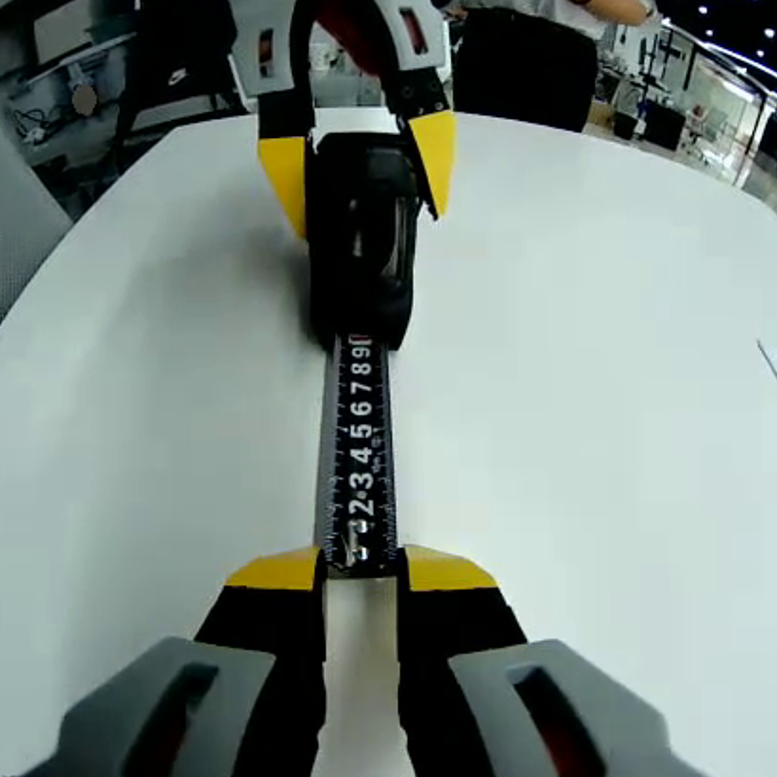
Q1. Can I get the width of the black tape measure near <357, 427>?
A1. around 2.4cm

